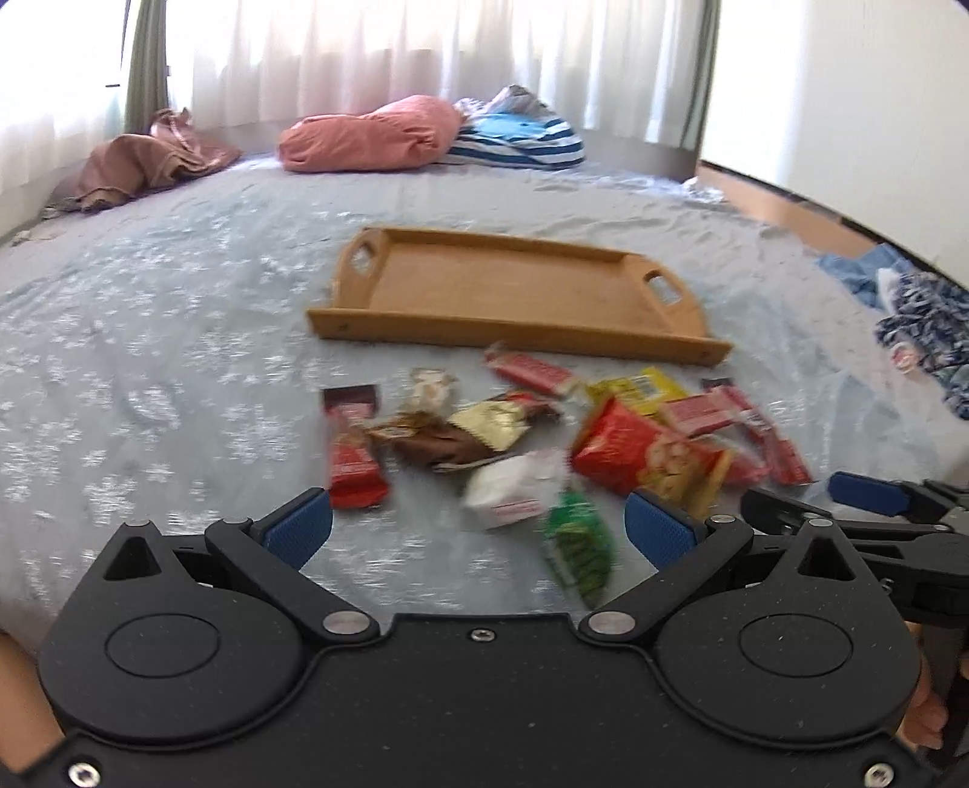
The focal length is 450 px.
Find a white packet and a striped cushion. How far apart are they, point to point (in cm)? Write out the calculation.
White packet: pixel (515, 487), depth ≈ 21.0 cm
Striped cushion: pixel (521, 143), depth ≈ 129.1 cm
Difference in the image plane ≈ 81.1 cm
Depth difference = 129.1 - 21.0 = 108.1 cm
Total distance = √(difference in the image plane² + depth difference²) = √(81.1² + 108.1²) = 135.1 cm
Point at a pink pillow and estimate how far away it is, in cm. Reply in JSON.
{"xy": [369, 137], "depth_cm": 103.7}
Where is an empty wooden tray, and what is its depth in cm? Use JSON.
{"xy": [338, 321], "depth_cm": 34.6}
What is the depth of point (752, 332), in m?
0.459
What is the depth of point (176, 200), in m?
0.813
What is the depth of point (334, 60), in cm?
132.3
